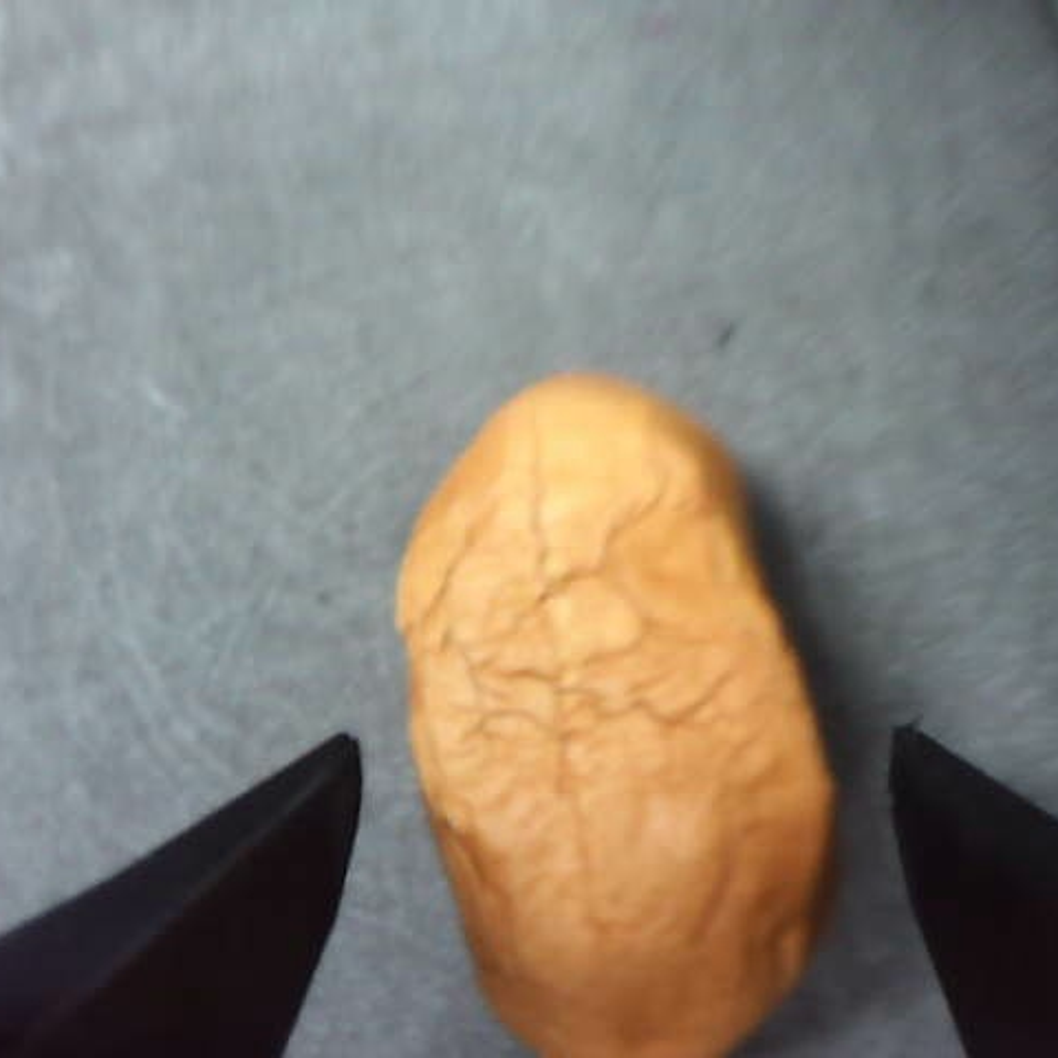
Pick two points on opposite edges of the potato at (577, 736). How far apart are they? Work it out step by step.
True span: about 4.9 cm
Edge pixels: (421, 785), (800, 667)
Span in pixels = sqrt((800 - 421)^2 + (785 - 667)^2) = 397 px
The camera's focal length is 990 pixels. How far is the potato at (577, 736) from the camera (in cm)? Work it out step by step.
Depth = focal length * true span / span in pixels = 990 * 4.9 / 397 = 12.2 cm
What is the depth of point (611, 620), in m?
0.121
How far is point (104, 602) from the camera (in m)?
0.170
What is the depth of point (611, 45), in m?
0.196
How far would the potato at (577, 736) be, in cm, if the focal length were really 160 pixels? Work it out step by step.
Depth = focal length * true span / span in pixels = 160 * 4.9 / 397 = 2.0 cm
